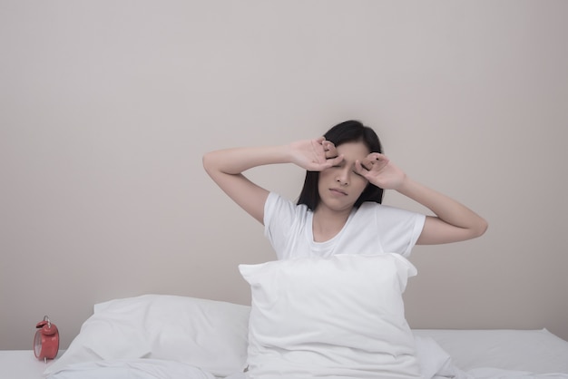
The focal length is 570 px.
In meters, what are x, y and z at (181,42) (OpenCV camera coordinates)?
(-0.41, -0.60, 2.32)

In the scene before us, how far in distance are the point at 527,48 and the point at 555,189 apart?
621 millimetres

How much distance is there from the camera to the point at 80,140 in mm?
2309

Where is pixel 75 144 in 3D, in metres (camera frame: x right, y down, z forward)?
(-0.84, -0.18, 2.31)

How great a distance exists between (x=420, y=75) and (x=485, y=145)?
1.35 feet

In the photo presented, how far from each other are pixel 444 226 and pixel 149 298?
41.9 inches

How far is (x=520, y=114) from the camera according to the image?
246 centimetres

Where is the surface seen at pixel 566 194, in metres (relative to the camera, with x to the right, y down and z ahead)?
(1.23, 0.02, 2.50)

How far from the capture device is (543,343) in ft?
7.00

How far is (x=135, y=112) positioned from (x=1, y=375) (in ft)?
3.53

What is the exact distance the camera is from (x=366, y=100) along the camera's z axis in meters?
2.40

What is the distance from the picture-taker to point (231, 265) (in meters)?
2.41

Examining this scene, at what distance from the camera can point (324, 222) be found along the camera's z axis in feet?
5.77

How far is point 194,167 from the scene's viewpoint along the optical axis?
2359 millimetres

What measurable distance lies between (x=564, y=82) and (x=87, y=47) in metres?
2.00

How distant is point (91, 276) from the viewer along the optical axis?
2.36 meters

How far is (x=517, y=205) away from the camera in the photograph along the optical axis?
98.0 inches

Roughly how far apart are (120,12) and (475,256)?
1.81 meters
